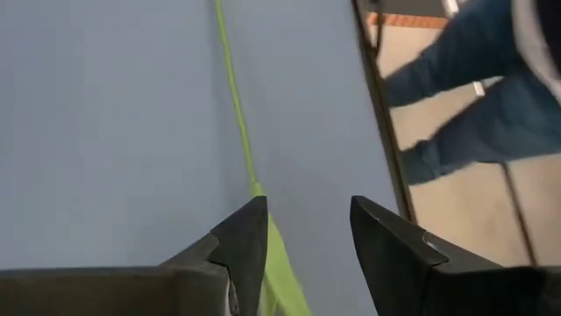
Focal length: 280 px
Compare the point at x=347, y=286 with the point at x=548, y=254: which one is closer to the camera?
The point at x=347, y=286, I think.
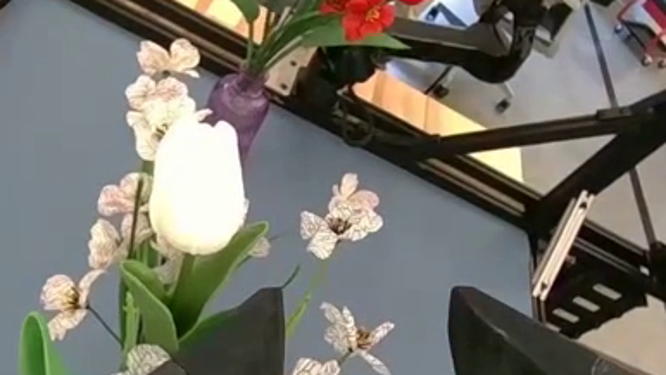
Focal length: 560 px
Compare the point at x=164, y=305 with the point at x=575, y=90: which one is closer to the camera?
The point at x=164, y=305, I think.
